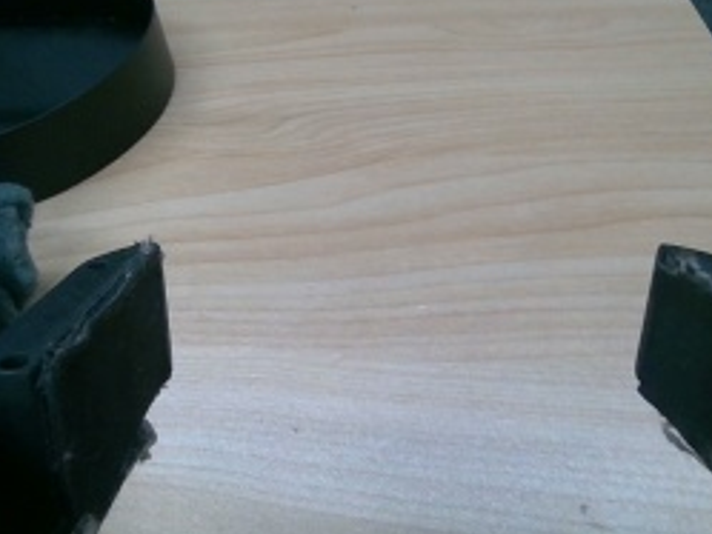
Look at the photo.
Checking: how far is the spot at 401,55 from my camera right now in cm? 26.9 centimeters
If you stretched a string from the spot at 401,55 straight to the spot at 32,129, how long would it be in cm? 15.0 centimeters
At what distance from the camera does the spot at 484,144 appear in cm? 22.4 centimeters
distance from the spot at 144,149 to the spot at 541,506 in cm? 18.6 centimeters
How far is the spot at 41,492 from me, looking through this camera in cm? 6.8 centimeters
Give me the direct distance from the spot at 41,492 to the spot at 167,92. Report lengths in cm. 21.6 centimeters
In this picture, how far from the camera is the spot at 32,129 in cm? 20.5 centimeters
